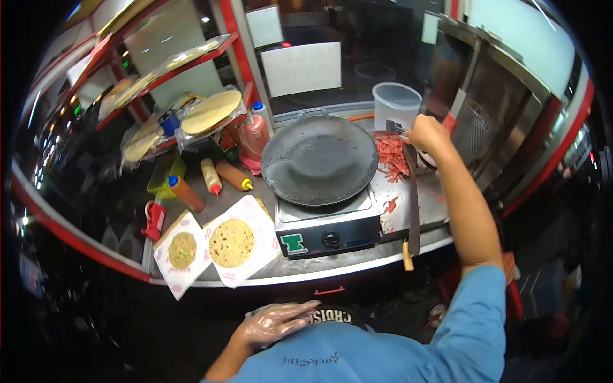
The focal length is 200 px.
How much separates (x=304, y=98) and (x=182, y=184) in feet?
2.523

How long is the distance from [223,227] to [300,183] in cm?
33.2

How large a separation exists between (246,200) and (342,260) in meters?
0.381

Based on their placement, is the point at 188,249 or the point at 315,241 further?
the point at 188,249

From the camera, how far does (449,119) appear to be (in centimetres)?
41.3

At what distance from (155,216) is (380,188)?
34.77 inches

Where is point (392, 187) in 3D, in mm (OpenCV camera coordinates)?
(263, -29, 608)

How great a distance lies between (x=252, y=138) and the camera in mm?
650

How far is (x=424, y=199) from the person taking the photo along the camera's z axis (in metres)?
0.575

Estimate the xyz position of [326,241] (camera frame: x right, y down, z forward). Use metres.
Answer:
(0.039, 0.116, 0.501)

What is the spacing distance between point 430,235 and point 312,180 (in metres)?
0.429

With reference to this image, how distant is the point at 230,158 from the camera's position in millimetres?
758

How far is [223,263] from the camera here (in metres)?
0.564

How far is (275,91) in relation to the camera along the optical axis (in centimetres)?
70.5

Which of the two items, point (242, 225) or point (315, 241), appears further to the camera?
point (242, 225)

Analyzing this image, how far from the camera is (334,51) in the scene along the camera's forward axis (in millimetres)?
582

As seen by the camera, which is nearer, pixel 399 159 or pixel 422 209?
pixel 422 209

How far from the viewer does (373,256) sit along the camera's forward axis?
1.772 ft

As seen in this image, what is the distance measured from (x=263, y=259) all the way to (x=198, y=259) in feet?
0.817

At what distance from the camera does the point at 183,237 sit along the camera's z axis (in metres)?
0.631

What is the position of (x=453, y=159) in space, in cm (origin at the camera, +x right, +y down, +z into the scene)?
(25.2, -6.7, 28.0)
